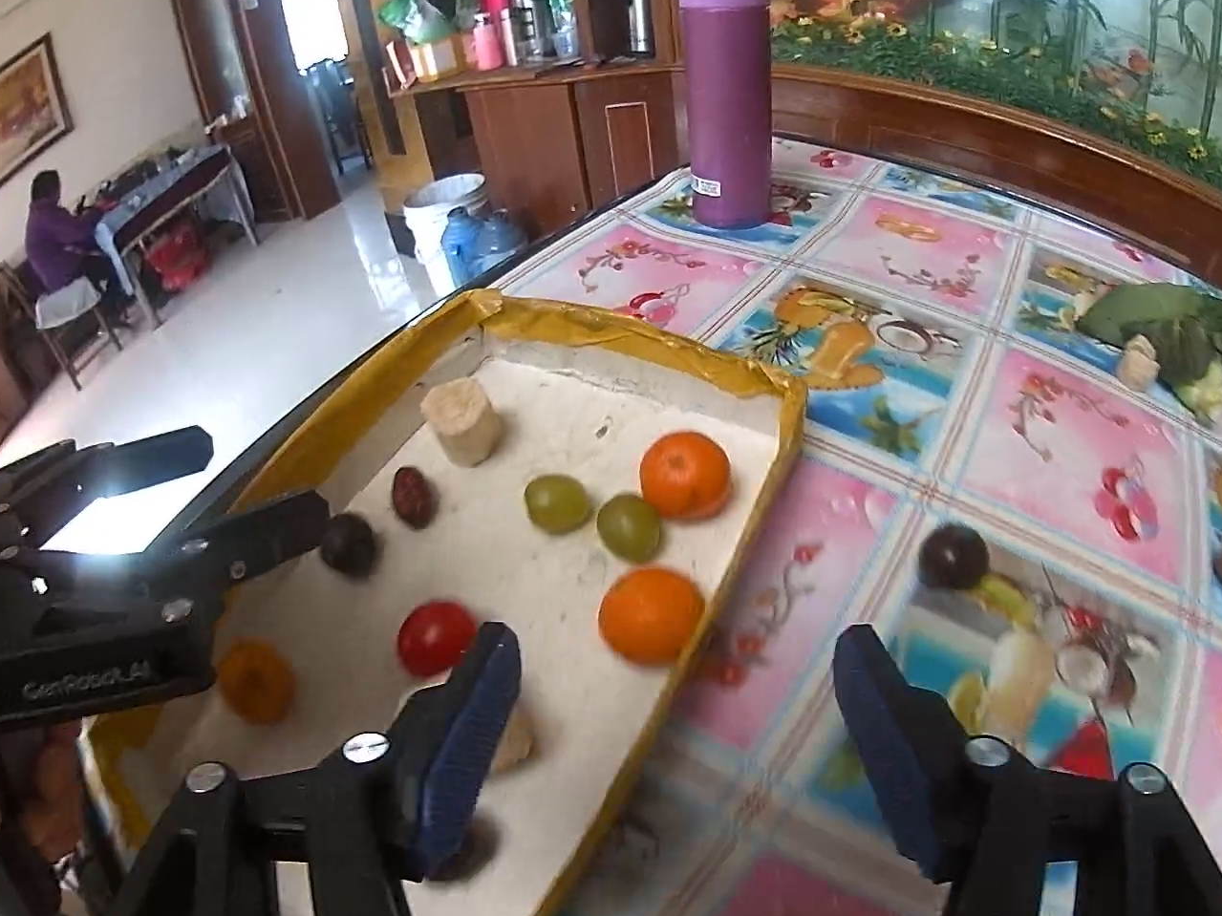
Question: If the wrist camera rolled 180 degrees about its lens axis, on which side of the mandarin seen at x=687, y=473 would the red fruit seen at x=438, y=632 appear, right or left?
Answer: right

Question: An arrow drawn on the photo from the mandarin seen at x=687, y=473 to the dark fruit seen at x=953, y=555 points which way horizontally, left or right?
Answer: right

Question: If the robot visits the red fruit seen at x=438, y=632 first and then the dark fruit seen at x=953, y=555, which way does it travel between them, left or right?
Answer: right

